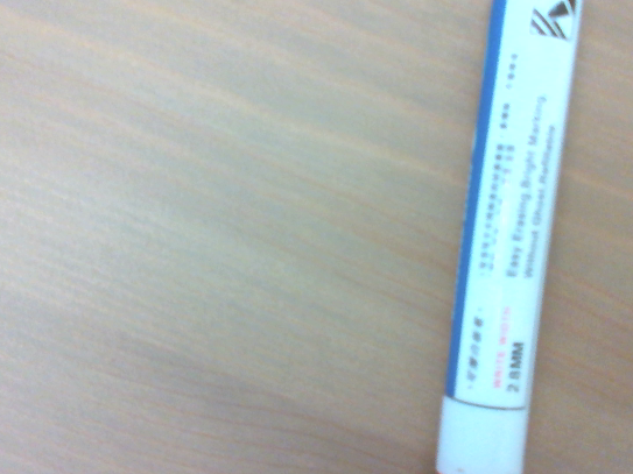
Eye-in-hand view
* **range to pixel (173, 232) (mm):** 139
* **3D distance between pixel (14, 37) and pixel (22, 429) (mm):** 77
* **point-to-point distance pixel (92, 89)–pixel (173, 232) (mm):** 32
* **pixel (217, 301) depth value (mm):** 140
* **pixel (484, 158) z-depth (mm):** 127
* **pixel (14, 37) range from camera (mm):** 139
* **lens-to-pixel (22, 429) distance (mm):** 141
